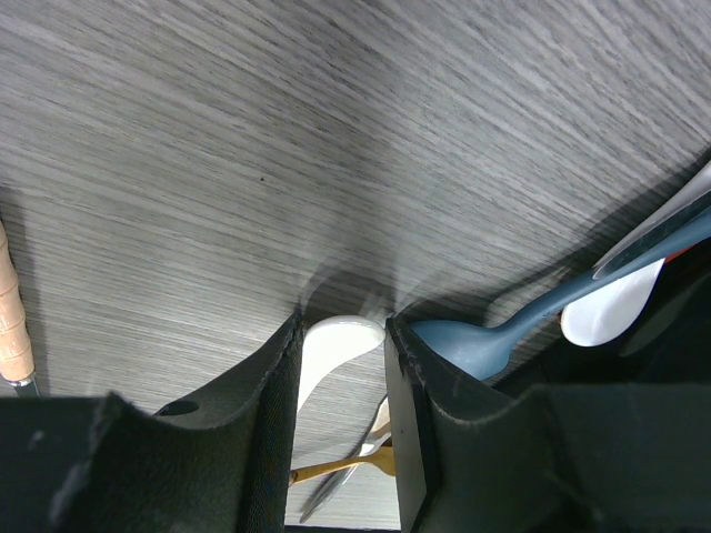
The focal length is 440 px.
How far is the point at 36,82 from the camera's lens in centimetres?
8.5

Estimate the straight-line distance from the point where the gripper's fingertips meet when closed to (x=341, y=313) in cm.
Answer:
0.3

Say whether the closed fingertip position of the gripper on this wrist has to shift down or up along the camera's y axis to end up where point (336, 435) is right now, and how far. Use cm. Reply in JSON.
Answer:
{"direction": "down", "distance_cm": 6.8}

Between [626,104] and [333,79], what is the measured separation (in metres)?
0.07

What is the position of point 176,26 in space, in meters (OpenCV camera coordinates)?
(-0.034, -0.045, 0.081)

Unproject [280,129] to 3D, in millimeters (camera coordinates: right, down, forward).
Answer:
(-17, -31, 98)

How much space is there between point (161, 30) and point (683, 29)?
4.15 inches

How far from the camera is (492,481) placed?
1.90 inches

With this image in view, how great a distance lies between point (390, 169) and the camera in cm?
10.9

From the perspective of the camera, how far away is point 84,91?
88mm

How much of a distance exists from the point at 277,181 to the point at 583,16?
7.5 centimetres

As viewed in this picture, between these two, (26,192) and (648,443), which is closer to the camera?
(648,443)

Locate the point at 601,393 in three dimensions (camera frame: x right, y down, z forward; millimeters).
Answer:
(20, 10, 35)

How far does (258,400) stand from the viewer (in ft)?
0.25

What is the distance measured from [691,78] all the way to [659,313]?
0.08 m

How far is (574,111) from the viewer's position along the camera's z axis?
0.334 feet

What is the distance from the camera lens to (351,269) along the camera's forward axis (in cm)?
13.4

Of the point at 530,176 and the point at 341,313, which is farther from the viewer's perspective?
the point at 341,313

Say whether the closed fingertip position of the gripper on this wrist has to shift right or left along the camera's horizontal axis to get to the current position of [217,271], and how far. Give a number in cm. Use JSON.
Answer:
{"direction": "left", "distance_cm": 3.8}

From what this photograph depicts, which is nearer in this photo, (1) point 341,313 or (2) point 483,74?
(2) point 483,74

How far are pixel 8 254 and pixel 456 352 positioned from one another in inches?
5.19

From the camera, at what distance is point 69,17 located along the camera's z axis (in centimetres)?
7.8

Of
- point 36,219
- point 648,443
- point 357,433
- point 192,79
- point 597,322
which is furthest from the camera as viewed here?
point 357,433

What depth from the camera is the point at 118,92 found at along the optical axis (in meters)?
0.09

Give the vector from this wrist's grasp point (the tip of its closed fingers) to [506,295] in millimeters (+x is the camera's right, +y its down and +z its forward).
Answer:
(55, -9, 2)

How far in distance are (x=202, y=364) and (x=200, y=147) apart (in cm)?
9.4

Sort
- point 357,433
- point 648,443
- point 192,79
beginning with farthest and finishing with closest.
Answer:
point 357,433 > point 192,79 > point 648,443
